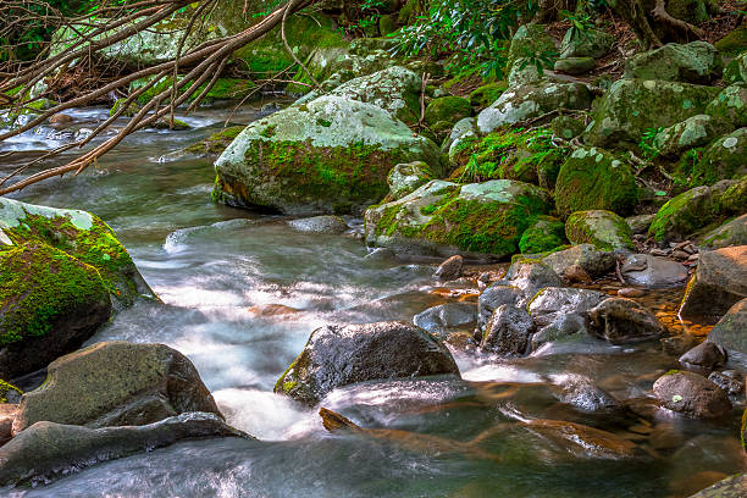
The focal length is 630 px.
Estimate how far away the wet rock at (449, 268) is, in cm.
560.5
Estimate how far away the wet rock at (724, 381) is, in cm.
329.9
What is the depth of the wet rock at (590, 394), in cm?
333.2
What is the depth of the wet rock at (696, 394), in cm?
318.2
